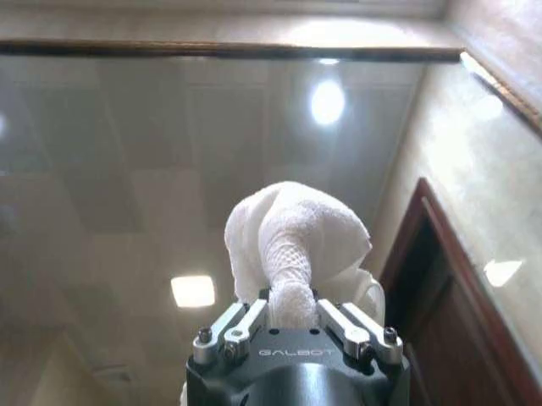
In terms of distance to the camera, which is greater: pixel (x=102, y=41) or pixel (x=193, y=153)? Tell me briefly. Pixel (x=193, y=153) is farther.
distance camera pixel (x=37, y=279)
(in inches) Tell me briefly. The depth is 54.6 inches.
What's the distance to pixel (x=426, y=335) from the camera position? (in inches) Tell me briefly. That's 47.1 inches.
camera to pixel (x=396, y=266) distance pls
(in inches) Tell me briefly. Looks like 48.1 inches.
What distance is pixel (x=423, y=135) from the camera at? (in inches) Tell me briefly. Approximately 41.5 inches.
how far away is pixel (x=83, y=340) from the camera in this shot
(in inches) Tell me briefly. Maybe 67.3 inches.
